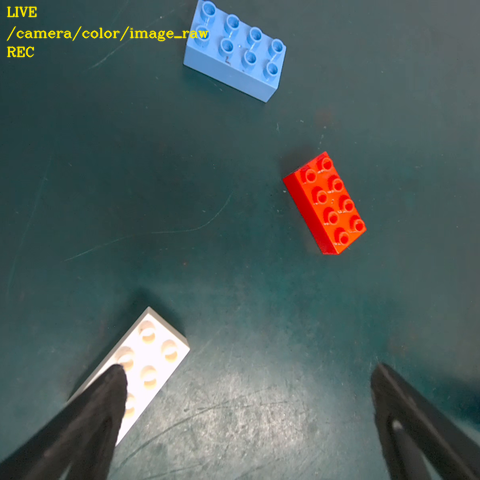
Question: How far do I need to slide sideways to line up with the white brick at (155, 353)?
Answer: 5.1 cm left

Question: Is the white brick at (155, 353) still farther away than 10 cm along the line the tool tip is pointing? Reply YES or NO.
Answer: NO

